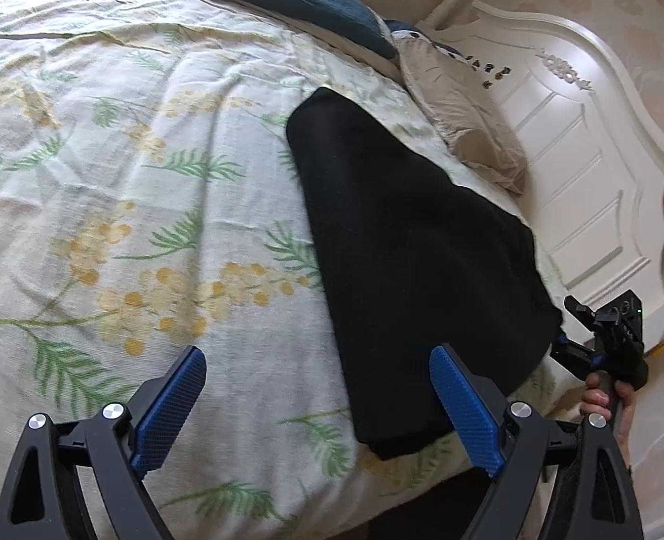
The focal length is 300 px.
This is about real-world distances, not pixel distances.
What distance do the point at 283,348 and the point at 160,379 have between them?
0.226 feet

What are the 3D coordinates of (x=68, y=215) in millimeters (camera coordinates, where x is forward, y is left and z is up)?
(103, 125, 26)

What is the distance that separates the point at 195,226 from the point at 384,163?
13.5 centimetres

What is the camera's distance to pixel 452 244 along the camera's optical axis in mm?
197

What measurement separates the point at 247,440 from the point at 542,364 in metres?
0.380

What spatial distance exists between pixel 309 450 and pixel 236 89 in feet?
0.972

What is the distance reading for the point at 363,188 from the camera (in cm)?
18.9

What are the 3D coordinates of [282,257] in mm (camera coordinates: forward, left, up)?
(172, 28, 7)

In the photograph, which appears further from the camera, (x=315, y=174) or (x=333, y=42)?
(x=333, y=42)

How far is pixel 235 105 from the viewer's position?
0.228 metres

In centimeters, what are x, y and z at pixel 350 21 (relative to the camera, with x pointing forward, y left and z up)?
(58.3, -5.6, 62.7)

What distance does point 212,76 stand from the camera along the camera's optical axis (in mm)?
236

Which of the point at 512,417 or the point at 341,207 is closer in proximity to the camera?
the point at 512,417

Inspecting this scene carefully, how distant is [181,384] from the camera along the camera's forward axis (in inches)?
3.36

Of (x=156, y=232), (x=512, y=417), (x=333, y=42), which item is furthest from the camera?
(x=333, y=42)

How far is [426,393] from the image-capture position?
134 millimetres

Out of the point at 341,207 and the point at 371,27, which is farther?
the point at 371,27

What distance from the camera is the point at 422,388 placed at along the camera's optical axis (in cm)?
13.5

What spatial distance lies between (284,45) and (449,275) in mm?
480

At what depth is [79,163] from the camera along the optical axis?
11.6 centimetres

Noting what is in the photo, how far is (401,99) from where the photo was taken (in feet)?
2.025

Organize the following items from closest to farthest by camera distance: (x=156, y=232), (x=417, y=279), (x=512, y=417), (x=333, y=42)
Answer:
(x=512, y=417), (x=156, y=232), (x=417, y=279), (x=333, y=42)

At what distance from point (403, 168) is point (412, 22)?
1525 mm
